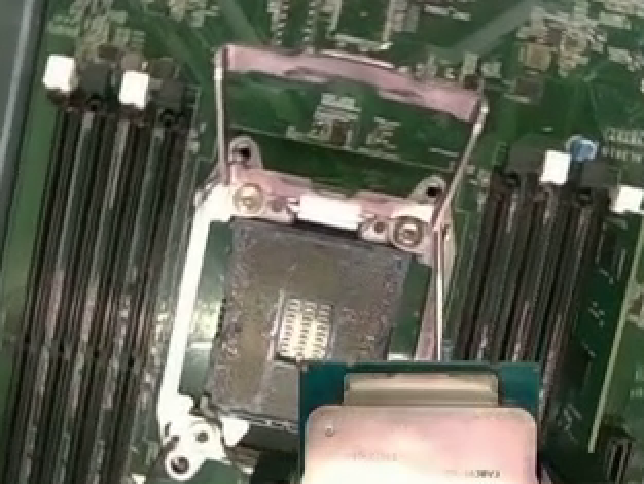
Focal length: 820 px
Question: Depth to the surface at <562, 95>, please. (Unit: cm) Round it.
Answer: Approximately 23cm.

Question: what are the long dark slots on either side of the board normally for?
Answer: holding memory modules

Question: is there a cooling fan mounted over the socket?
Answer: no

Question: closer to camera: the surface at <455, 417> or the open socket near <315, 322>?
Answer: The surface at <455, 417>.

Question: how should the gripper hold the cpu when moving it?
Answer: by its edges, gently

